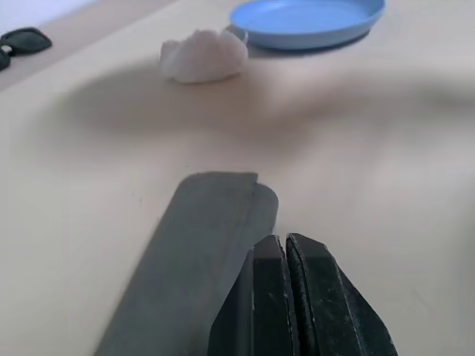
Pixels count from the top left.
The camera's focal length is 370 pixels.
> How long is the white tissue at (209, 56) in reality?
Around 9.0 cm, longest side.
> Looking at this photo, what's the depth of the white tissue at (209, 56)?
Its depth is about 37.0 cm.
> the white tissue at (209, 56) how wide
I'd estimate 5.0 cm.
